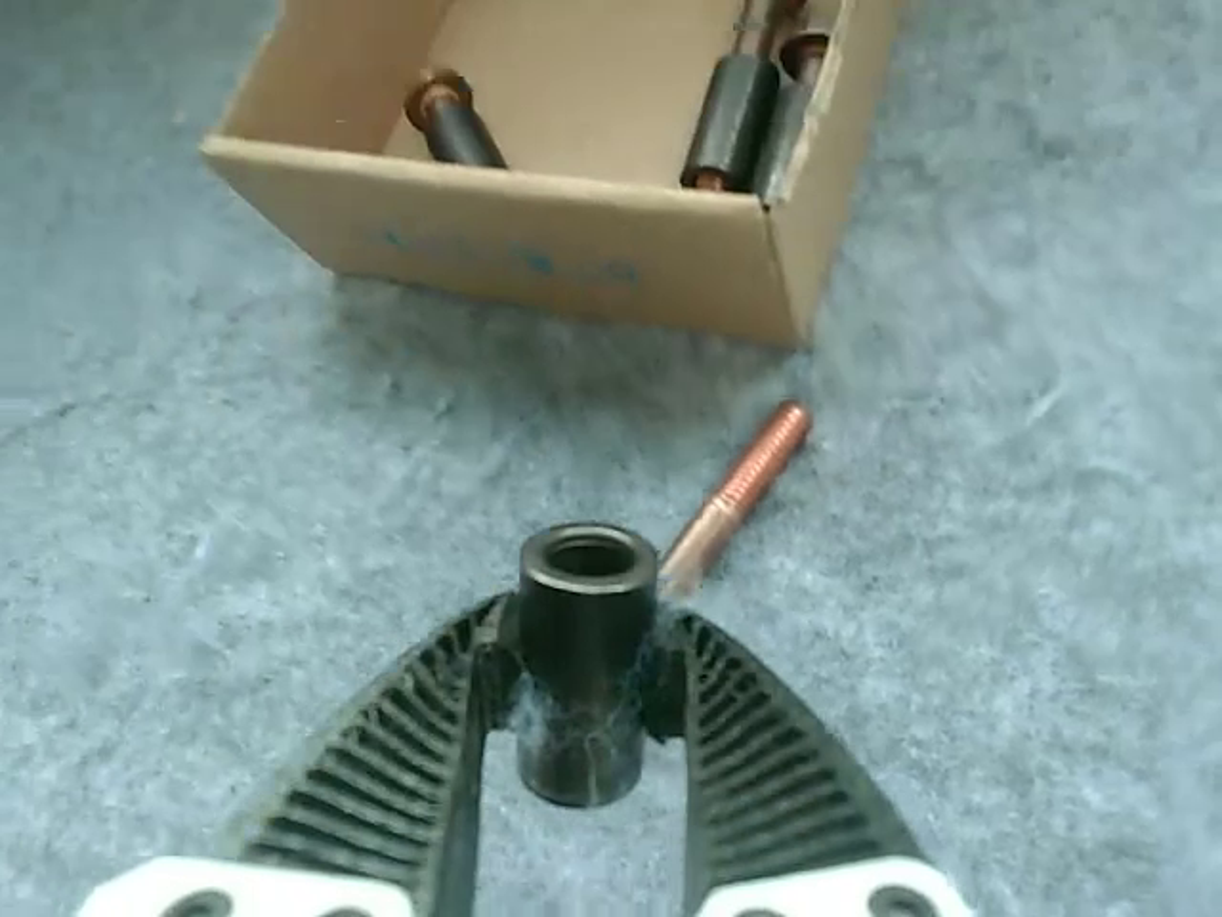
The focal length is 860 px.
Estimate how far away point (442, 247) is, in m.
0.223
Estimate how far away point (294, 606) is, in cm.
22.9
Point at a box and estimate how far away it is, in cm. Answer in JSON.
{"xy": [556, 237], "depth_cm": 19.5}
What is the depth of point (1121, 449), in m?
0.176
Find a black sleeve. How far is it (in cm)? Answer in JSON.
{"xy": [577, 660], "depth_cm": 10.9}
